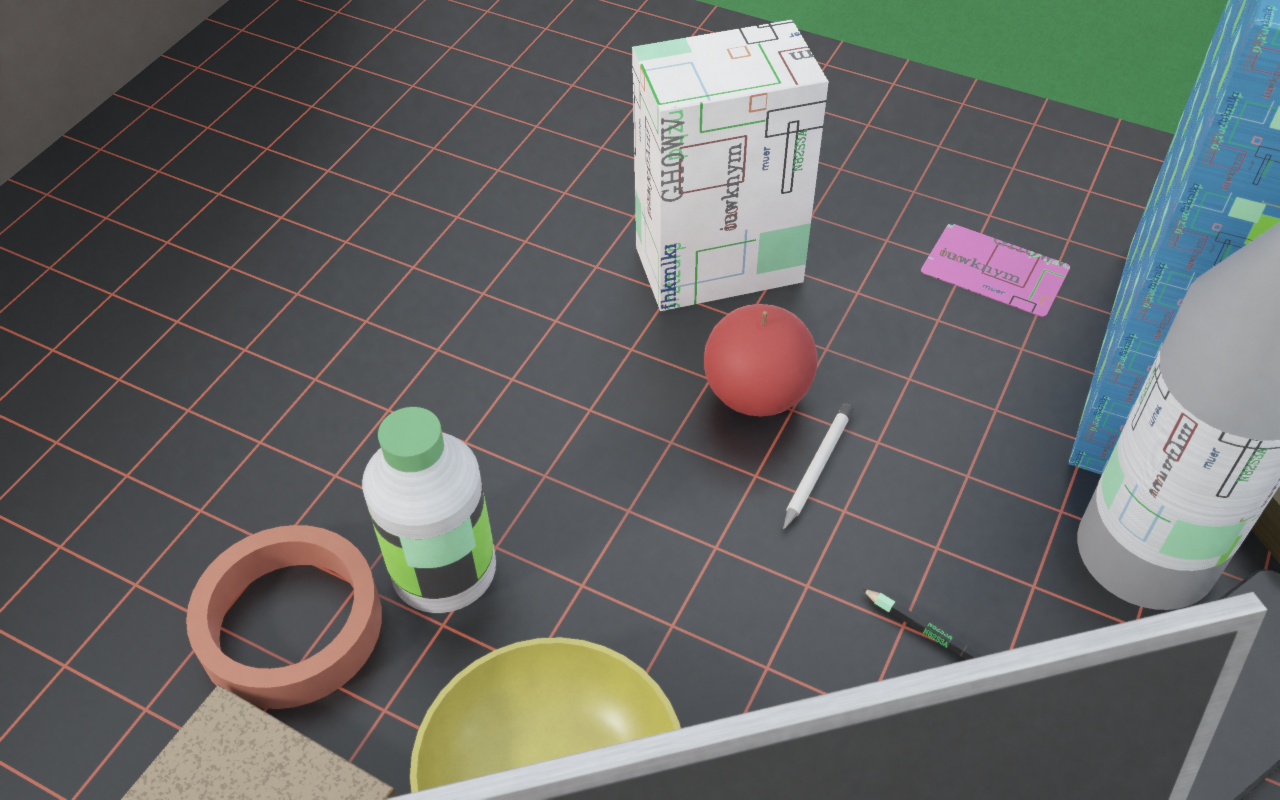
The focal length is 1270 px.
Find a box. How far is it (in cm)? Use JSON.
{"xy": [725, 161], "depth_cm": 73.8}
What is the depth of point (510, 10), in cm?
103.7
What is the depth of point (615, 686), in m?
0.63
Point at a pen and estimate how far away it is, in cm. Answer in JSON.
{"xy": [818, 463], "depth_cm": 73.5}
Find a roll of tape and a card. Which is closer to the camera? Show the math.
Roll of tape: pixel (260, 562), depth ≈ 69.2 cm
Card: pixel (996, 269), depth ≈ 84.2 cm
Comparison: 69.2 < 84.2
Closer: roll of tape
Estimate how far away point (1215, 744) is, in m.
0.62
